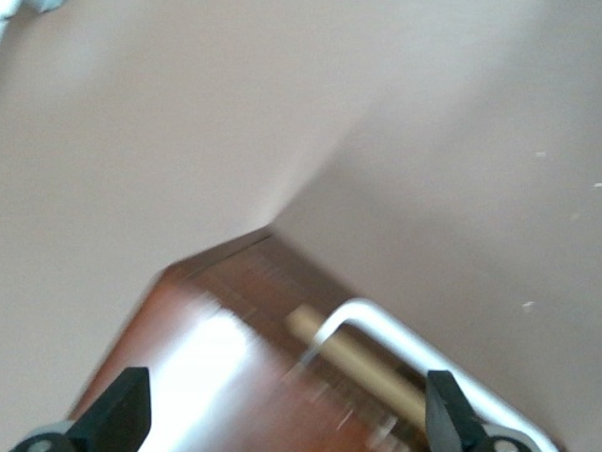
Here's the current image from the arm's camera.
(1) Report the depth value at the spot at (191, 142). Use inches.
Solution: ~18.5 in
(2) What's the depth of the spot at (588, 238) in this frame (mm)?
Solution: ~400 mm
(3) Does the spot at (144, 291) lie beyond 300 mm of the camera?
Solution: yes
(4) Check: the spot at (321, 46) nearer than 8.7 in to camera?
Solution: no
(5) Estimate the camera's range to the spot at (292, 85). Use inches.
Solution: ~17.4 in
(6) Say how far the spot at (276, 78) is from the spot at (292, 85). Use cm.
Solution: ~1.7 cm
